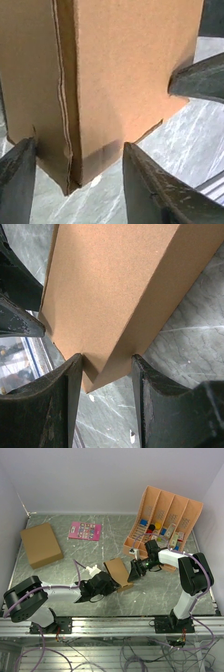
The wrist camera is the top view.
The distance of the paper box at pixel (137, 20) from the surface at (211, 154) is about 381 millimetres.
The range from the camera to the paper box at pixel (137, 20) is 133 millimetres.
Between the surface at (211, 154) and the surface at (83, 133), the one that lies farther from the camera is the surface at (211, 154).
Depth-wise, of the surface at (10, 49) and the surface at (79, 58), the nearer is the surface at (79, 58).
